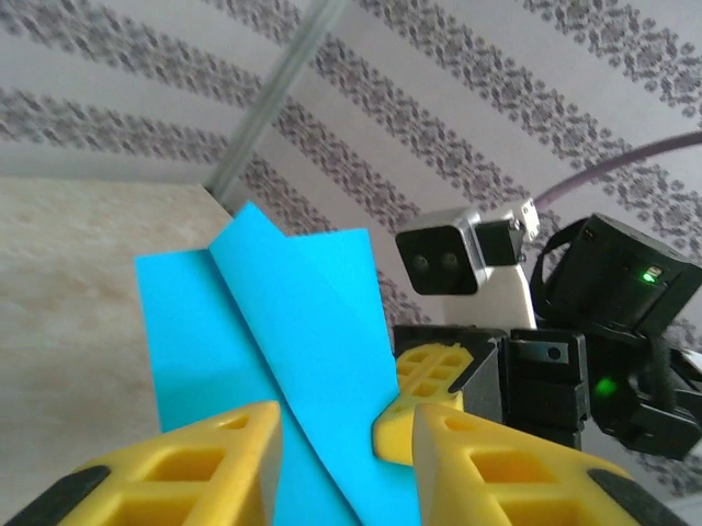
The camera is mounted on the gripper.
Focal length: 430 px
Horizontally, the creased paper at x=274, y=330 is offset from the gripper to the left.
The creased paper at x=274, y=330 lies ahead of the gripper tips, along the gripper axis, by 49 mm.
